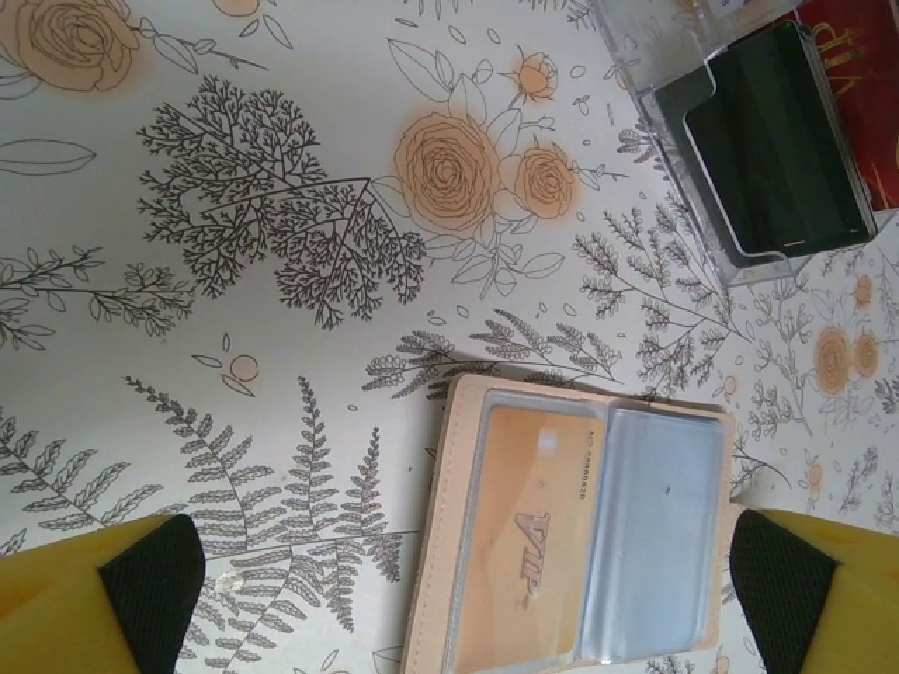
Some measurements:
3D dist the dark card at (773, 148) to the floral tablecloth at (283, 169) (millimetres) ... 188
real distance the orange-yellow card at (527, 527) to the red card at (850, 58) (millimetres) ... 206
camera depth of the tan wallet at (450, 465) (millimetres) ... 172
